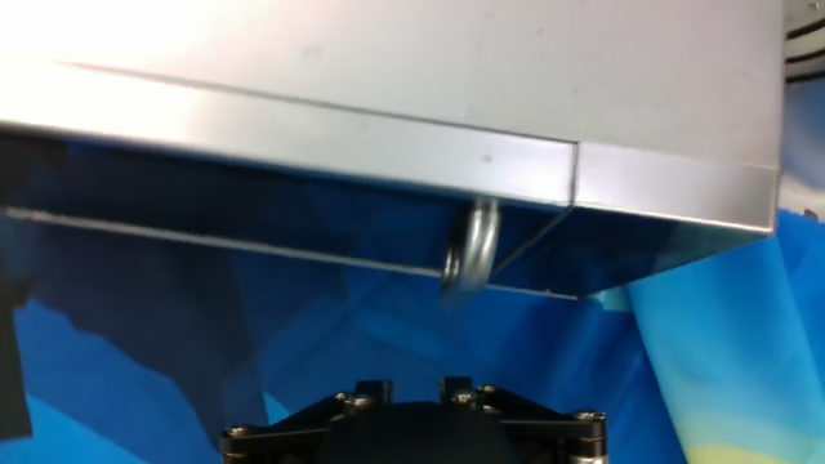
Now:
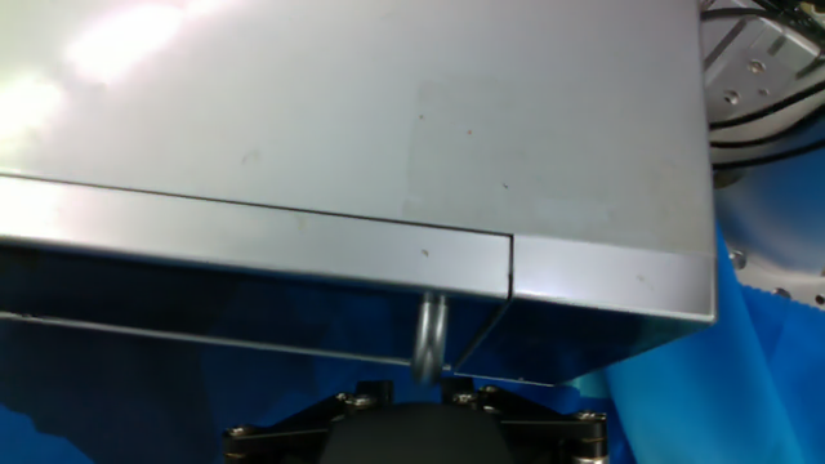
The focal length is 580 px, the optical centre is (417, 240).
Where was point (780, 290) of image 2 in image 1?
[808, 212]
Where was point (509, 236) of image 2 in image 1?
[575, 143]
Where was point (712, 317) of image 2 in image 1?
[769, 229]
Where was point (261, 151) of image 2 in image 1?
[320, 48]
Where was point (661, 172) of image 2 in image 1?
[731, 81]
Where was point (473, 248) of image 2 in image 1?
[536, 154]
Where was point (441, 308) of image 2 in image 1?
[492, 216]
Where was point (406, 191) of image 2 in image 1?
[469, 94]
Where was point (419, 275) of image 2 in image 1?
[479, 181]
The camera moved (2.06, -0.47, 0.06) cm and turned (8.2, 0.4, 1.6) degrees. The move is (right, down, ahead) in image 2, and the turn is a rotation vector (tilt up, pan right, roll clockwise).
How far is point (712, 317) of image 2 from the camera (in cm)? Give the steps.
Match in image 1: (769, 229)
Lens distortion: small
Without the rotation = (769, 229) rotated by (-8.2, -0.4, -1.6) degrees = (766, 302)
Parallax in x = 766 - 712 = 54 px
Pixels from centre = 766 - 417 = 349 px
Depth = (focal length * move right - pixels from centre * move ahead) / parallax = (580 * 2.06 - 349 * 0.06) / 54 = (1194.8 - 20.94) / 54 = 1173.86 / 54 = 21.7 cm
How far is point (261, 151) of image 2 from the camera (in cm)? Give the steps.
Match in image 1: (320, 48)
Lens distortion: small
Without the rotation = (320, 48) rotated by (-8.2, -0.4, -1.6) degrees = (315, 139)
Parallax in x = 315 - 261 = 54 px
Pixels from centre = 315 - 417 = -102 px
Depth = (focal length * move right - pixels from centre * move ahead) / parallax = (580 * 2.06 - (-102) * 0.06) / 54 = (1194.8 - (-6.12)) / 54 = 1200.92 / 54 = 22.2 cm
